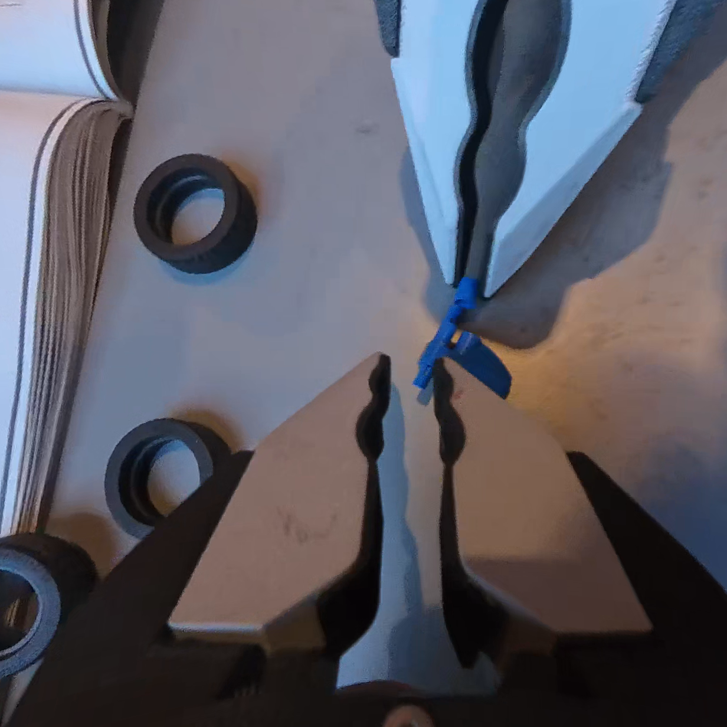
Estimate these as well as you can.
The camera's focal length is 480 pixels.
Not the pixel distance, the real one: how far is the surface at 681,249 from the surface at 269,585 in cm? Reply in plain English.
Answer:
Measured in 3D, the distance from the surface at 681,249 to the surface at 269,585 is 16.7 cm.
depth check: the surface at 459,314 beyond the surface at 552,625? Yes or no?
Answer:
Yes.
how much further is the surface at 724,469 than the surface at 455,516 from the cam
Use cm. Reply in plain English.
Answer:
The surface at 724,469 is more remote from the camera than the surface at 455,516 by 6.0 cm.
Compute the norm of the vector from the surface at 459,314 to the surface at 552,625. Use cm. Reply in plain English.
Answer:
The direct distance between the surface at 459,314 and the surface at 552,625 works out to 12.3 cm.
